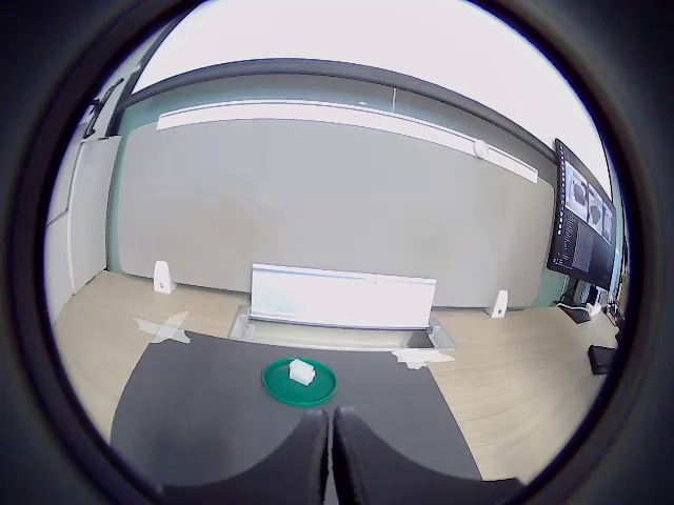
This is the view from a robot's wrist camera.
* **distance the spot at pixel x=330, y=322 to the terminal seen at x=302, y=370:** 172 millimetres
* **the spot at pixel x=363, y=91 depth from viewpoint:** 434 millimetres
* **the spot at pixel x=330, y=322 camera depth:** 500 millimetres
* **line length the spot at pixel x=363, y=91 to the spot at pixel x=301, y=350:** 431 millimetres
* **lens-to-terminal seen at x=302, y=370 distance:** 333 millimetres
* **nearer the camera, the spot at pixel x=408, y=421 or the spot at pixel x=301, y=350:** the spot at pixel x=408, y=421
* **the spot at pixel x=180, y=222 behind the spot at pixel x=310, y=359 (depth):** 87 millimetres
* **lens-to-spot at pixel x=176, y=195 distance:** 429 millimetres
